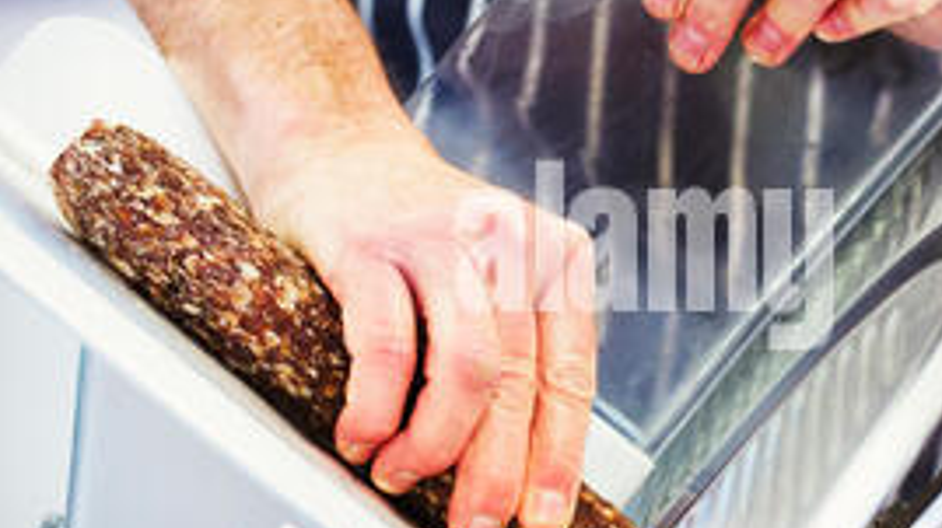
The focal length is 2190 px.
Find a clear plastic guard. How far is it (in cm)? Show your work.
Location: (684, 138)
Edges: (446, 61), (852, 222)
Apparent span = √((852 - 446)² + (222 - 61)²) = 437 px
Physical span ≈ 18.0 cm
Distance = focal length · physical span / apparent span = 2190 · 18.0 / 437 = 90.2 cm
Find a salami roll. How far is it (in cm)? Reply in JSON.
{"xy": [306, 354], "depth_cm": 76.3}
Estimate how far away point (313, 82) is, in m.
0.906
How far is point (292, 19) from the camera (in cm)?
93.5
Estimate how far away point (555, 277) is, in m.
0.808
